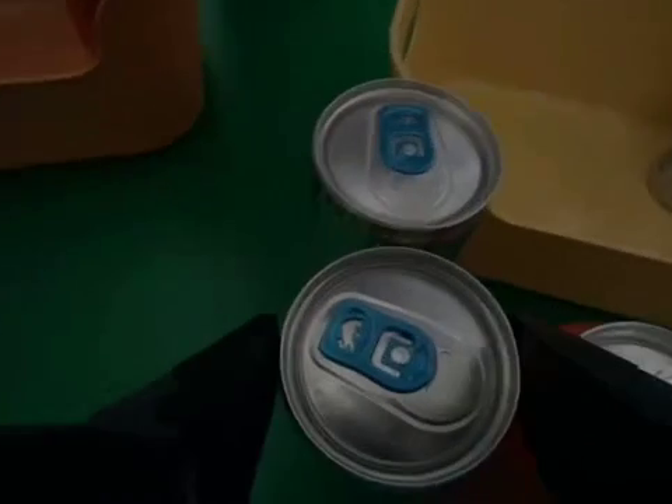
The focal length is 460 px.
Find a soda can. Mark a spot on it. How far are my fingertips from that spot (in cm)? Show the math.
Where the fingertips would meet: at (381, 332), depth: about 10.9 cm
Soda can: at (405, 144), depth: about 12.8 cm
Ahead = object depth - fingertip depth = 12.8 - 10.9 = 1.9 cm
Right of the fingertips: about 0.9 cm
Down from the fingertips: about -4.9 cm
Total distance = sqrt(ahead^2 + right^2 + down^2) = sqrt(1.9^2 + 0.9^2 + (-4.9)^2) = 5.3 cm
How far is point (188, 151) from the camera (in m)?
0.286
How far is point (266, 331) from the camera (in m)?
0.095
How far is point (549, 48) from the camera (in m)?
0.291
